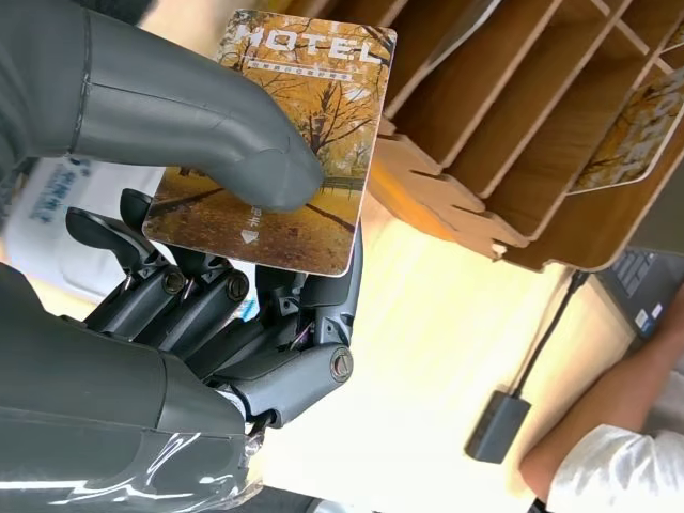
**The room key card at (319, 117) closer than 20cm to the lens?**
Yep

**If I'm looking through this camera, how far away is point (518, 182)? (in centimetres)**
21.9cm

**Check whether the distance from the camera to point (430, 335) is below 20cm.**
Nope

